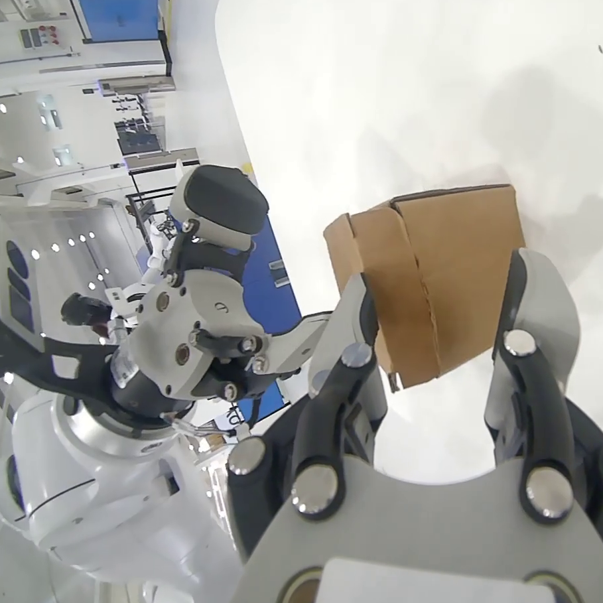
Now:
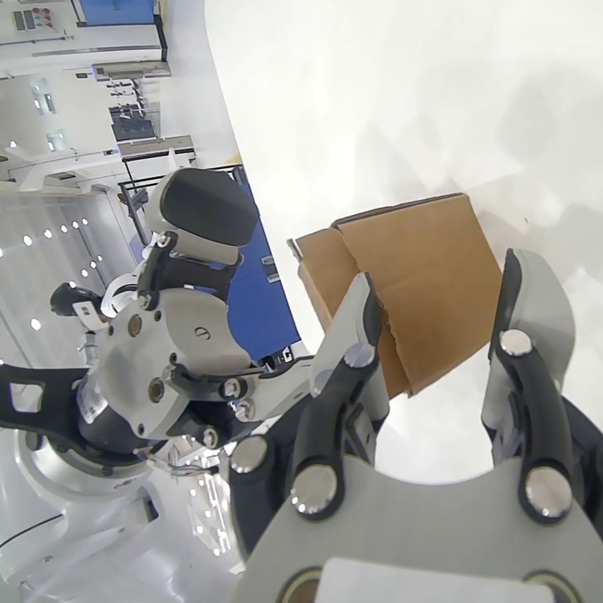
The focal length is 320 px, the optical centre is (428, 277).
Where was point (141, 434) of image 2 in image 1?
[169, 394]
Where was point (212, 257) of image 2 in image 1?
[229, 244]
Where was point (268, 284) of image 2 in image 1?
[276, 288]
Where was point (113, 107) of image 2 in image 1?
[118, 122]
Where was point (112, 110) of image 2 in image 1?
[117, 125]
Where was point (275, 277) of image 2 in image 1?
[284, 281]
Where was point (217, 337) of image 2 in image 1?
[234, 312]
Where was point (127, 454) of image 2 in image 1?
[155, 418]
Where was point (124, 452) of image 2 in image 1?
[152, 415]
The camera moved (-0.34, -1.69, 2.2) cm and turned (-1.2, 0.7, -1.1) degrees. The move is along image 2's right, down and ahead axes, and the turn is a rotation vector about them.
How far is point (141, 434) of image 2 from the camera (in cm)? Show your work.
In image 1: (169, 394)
Lens distortion: too large to triangulate
Depth by eye ≈ 14.5 cm
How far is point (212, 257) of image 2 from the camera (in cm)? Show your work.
In image 1: (229, 244)
Lens distortion: too large to triangulate
Depth by eye ≈ 18.4 cm
